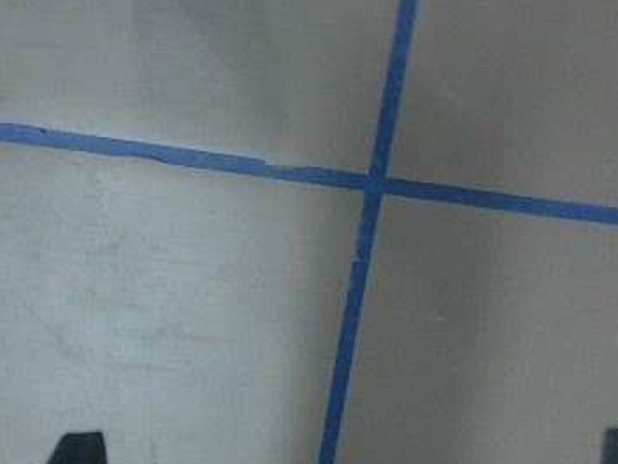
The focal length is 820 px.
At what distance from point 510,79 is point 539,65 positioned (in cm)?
1.8

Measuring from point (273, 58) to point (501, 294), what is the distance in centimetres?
18.8

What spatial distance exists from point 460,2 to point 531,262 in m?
0.152

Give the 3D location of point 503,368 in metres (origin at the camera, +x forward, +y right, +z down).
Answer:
(0.490, 0.115, 0.081)

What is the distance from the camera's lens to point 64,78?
17.80 inches

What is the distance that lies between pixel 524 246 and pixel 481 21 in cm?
12.9

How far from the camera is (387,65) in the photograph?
0.455 meters

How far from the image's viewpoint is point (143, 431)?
0.492m

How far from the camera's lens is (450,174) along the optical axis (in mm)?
467

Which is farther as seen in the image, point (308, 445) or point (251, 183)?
point (308, 445)

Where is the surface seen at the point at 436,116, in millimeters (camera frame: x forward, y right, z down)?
(461, 71, -64)

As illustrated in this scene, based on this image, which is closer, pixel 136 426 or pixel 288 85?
pixel 288 85

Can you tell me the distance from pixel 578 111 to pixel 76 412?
34.0 cm

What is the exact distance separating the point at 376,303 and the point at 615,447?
343 millimetres

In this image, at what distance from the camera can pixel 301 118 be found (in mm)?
459

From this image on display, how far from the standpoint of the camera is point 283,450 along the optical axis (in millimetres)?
497

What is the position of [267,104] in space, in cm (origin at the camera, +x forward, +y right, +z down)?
(45.7, -2.3, -7.1)

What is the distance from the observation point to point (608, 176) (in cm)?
46.9

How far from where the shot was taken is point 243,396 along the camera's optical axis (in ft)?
1.606

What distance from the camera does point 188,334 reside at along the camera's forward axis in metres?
0.481

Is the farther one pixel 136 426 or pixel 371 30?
pixel 136 426
